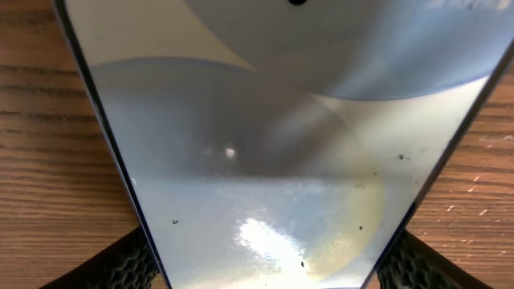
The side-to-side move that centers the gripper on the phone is 0.6 cm right.
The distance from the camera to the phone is 5.0 cm.
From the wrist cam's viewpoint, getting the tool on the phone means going up.
